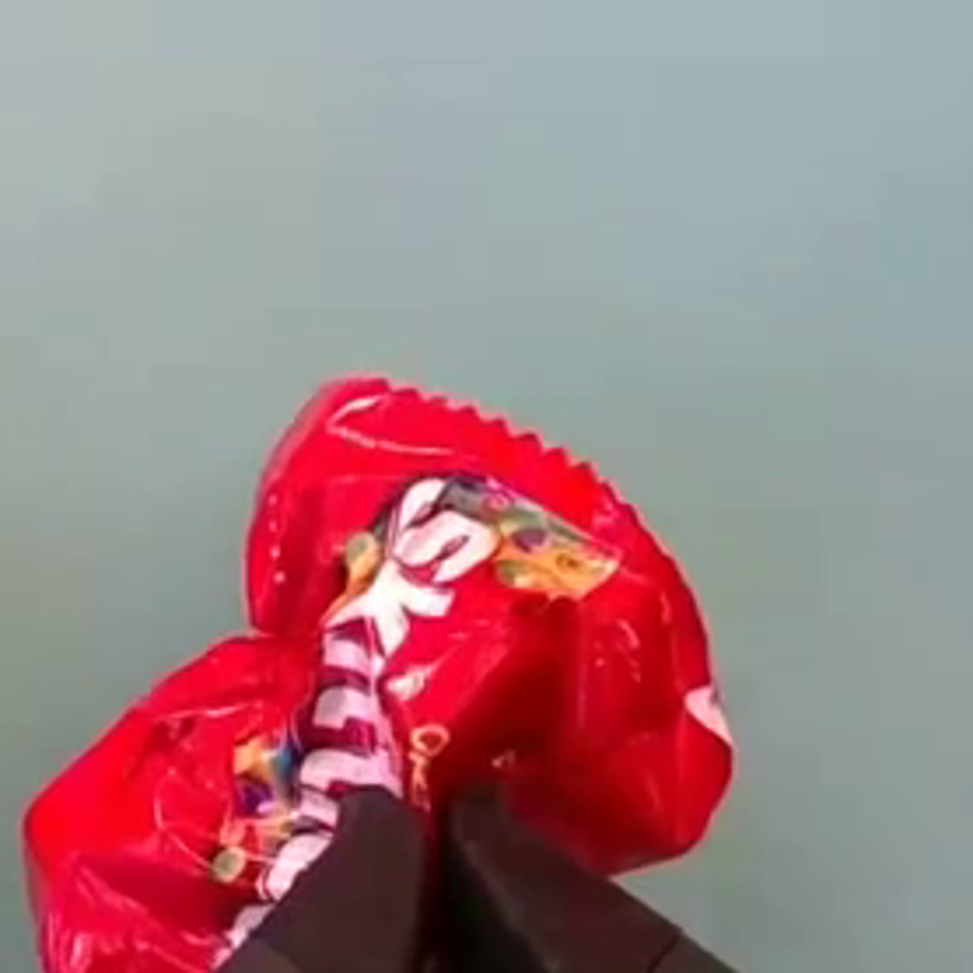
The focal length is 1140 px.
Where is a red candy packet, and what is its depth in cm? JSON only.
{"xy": [470, 649], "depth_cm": 11.2}
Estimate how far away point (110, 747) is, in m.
0.126
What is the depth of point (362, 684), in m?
0.113
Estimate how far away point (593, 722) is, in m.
0.114
